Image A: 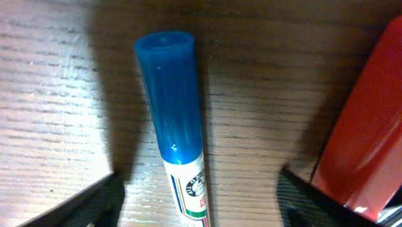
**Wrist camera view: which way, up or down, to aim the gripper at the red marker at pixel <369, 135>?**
Up.

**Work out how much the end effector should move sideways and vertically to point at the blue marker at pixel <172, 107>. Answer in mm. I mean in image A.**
Left by 7 mm; up by 50 mm.

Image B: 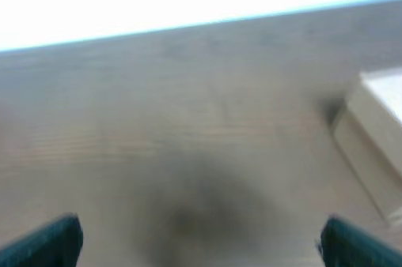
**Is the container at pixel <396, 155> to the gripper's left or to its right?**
Right.

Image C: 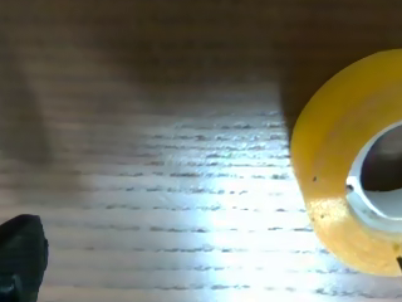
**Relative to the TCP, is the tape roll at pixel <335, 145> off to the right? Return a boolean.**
True

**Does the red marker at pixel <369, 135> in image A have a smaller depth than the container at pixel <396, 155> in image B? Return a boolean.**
True

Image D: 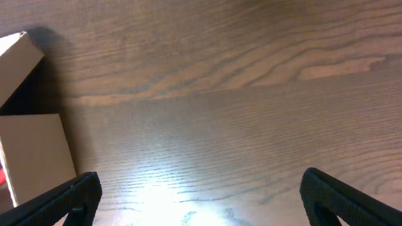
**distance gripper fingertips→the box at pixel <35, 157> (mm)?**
279 mm.

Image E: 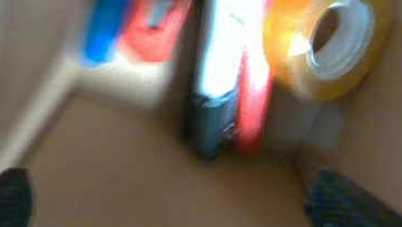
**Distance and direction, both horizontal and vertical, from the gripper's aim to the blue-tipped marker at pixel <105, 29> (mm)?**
Left by 26 mm; up by 15 mm.

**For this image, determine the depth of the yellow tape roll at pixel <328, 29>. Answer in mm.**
167 mm.

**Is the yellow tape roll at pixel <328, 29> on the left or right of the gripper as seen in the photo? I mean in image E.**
Right.

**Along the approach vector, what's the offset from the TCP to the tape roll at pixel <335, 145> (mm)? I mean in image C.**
7 mm.

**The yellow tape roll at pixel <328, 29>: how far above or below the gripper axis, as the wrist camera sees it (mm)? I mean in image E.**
Up by 13 mm.

